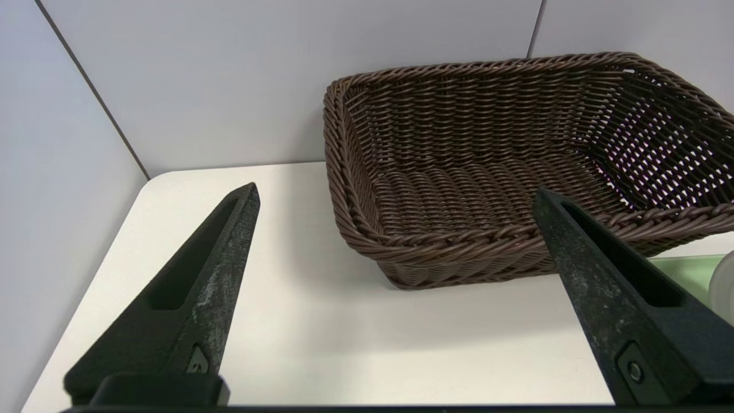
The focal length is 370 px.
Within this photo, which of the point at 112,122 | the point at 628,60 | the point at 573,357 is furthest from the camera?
the point at 112,122

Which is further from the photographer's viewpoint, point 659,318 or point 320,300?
point 320,300

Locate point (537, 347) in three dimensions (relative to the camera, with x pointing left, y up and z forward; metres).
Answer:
(-0.123, -0.100, 0.264)

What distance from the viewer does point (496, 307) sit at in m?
0.287

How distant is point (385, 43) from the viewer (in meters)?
0.325

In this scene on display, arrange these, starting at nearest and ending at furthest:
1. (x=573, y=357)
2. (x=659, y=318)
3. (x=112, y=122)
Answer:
(x=659, y=318), (x=573, y=357), (x=112, y=122)

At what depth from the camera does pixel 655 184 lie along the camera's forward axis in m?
0.311

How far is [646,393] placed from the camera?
0.073 m

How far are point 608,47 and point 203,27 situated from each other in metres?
0.361

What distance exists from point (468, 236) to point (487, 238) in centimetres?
1.0

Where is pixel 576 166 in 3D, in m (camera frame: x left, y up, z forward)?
(-0.215, 0.043, 0.375)

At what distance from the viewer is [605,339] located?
0.281ft

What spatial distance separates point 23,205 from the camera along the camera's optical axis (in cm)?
26.6

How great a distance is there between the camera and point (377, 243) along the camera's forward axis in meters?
0.212

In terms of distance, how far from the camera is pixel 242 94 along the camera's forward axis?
35.8 cm

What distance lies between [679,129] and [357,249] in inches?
11.19

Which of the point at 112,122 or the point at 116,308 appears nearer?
the point at 116,308

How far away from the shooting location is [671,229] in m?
0.210

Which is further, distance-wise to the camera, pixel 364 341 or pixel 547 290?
pixel 547 290

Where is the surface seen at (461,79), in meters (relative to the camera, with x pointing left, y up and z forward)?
(-0.086, 0.117, 0.333)

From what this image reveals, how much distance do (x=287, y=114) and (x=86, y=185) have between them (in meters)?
0.193

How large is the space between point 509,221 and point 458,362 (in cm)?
13.3

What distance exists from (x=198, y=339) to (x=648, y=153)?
1.241 feet
